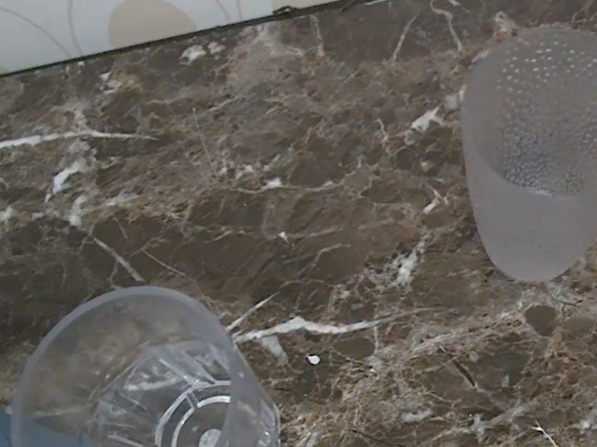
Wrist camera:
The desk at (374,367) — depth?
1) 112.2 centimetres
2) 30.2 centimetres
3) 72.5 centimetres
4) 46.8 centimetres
2
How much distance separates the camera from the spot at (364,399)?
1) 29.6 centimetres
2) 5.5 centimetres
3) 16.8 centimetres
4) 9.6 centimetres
1
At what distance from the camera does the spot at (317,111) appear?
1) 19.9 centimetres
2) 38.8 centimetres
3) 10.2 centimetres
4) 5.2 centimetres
2
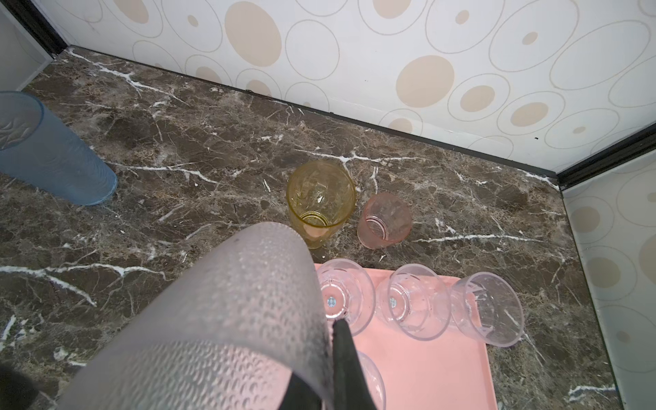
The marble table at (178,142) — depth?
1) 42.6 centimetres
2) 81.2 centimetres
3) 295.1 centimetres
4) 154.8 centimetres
1
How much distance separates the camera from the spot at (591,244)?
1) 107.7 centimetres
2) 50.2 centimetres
2
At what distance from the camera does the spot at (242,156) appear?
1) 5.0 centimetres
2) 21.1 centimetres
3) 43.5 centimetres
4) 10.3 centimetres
3
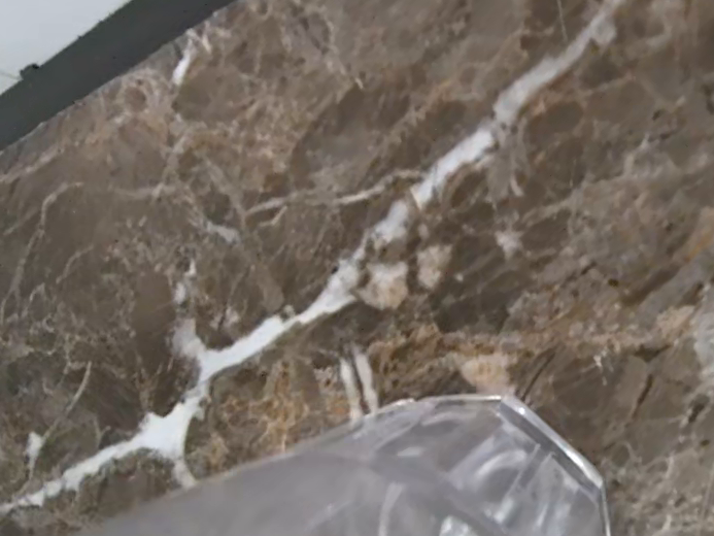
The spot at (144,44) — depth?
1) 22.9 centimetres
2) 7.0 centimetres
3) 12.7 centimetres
1
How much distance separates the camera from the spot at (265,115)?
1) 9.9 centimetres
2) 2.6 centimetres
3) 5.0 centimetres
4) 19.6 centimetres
4
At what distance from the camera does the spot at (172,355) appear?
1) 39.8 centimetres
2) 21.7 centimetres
2
